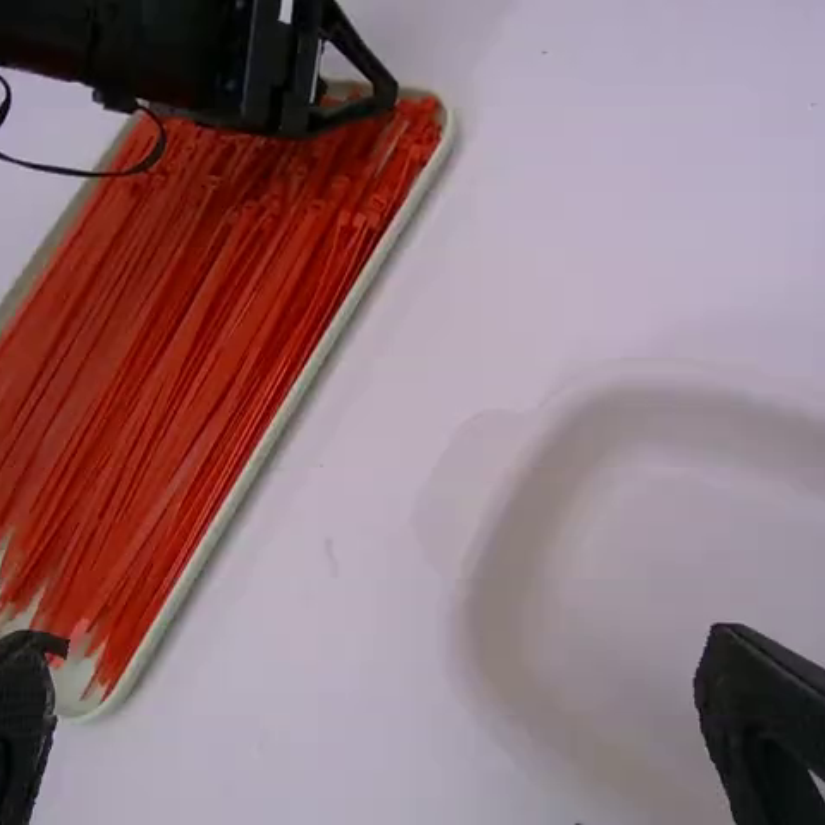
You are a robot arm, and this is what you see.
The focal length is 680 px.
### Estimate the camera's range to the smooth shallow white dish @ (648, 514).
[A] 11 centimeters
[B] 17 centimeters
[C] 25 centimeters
[C]

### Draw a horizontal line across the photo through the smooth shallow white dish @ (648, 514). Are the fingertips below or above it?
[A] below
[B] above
[A]

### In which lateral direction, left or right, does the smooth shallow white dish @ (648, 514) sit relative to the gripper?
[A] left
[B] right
[B]

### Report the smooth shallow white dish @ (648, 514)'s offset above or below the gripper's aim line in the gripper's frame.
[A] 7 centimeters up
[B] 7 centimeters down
[B]

